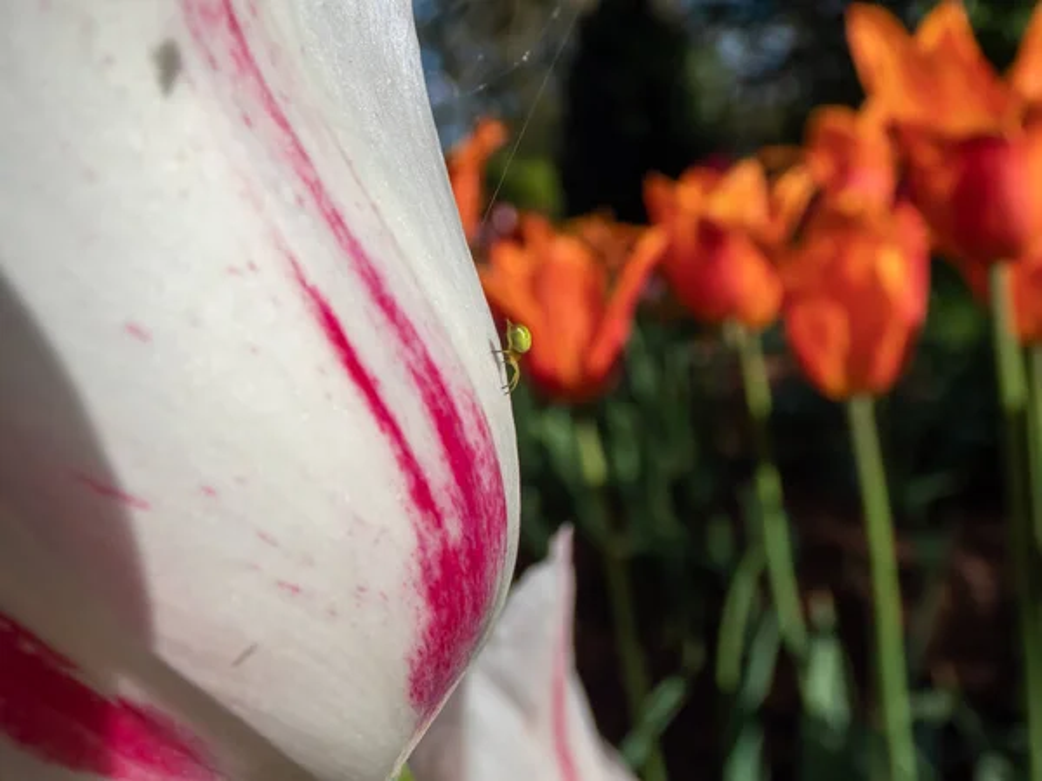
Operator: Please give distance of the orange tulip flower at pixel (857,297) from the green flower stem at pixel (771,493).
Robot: I get 4.7 inches.
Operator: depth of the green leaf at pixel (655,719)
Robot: It's about 23.5 inches away.
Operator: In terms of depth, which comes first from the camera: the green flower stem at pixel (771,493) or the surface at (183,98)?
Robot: The surface at (183,98) is closer.
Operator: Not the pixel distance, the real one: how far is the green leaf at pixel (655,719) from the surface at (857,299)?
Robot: 6.4 inches
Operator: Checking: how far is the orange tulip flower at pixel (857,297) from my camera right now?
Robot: 21.6 inches.
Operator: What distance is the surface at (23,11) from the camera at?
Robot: 10.8 inches from the camera.
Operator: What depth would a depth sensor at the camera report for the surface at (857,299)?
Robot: Roughly 21.6 inches from the viewpoint.
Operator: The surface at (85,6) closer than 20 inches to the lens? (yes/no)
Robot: yes
